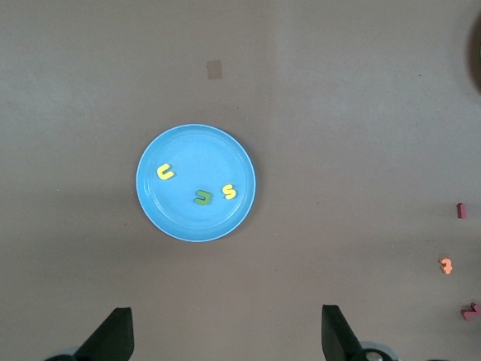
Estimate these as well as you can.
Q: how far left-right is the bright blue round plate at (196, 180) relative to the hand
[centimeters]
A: left by 8.2
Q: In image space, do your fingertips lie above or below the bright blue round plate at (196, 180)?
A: below
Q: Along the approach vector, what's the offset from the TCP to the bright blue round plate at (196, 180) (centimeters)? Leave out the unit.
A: 39.2
